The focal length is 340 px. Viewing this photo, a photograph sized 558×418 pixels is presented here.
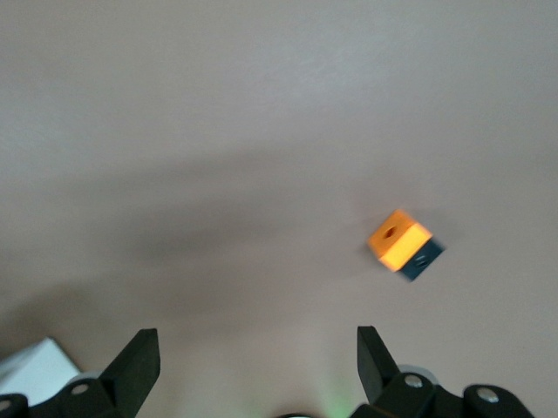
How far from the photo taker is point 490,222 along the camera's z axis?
21.77 inches

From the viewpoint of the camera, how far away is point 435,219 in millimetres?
550

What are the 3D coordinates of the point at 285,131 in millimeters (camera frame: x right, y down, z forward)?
(7, -119, 505)

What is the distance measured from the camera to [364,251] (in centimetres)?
56.4

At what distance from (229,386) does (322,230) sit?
358mm

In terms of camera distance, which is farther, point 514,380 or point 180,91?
point 514,380

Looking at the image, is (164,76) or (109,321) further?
(109,321)

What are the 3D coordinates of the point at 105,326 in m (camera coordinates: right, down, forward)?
(-0.314, 0.208, 0.596)

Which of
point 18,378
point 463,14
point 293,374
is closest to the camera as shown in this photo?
point 463,14

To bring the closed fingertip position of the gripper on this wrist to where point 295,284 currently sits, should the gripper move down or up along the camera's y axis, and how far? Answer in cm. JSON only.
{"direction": "down", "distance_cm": 6.7}

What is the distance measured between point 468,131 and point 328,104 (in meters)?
0.219

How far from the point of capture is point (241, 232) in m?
0.551

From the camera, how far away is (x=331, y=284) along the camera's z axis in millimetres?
582

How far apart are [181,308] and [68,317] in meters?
0.202

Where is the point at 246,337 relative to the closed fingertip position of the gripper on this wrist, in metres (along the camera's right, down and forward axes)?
(-0.052, 0.171, 0.446)

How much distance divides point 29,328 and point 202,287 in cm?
32.3

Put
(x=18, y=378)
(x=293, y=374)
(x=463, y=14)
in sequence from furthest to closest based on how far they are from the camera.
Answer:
(x=293, y=374)
(x=18, y=378)
(x=463, y=14)

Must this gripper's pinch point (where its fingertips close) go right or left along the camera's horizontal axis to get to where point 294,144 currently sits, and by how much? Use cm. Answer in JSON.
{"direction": "right", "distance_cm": 3.1}

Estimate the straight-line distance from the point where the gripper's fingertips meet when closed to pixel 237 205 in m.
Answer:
0.384

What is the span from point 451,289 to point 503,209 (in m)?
0.161

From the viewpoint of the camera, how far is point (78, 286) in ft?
1.877

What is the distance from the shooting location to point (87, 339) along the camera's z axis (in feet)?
1.977

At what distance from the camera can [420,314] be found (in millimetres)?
603

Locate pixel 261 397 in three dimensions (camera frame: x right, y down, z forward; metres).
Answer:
(-0.037, 0.365, 0.653)

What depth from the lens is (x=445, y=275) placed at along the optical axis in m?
0.580

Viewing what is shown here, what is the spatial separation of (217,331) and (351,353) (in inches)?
9.90
